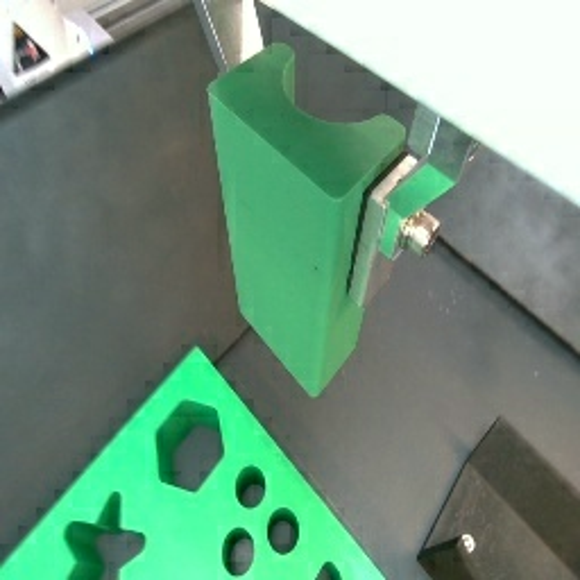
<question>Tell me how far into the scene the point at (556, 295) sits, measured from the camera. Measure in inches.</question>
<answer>13.9 in</answer>
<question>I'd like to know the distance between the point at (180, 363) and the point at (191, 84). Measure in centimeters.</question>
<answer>18.0 cm</answer>
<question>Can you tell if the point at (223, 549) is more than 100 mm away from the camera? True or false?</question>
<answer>true</answer>
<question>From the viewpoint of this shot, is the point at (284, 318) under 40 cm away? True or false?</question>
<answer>true</answer>
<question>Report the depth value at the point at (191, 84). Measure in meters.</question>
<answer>0.306 m</answer>
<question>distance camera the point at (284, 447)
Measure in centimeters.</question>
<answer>31.3 cm</answer>
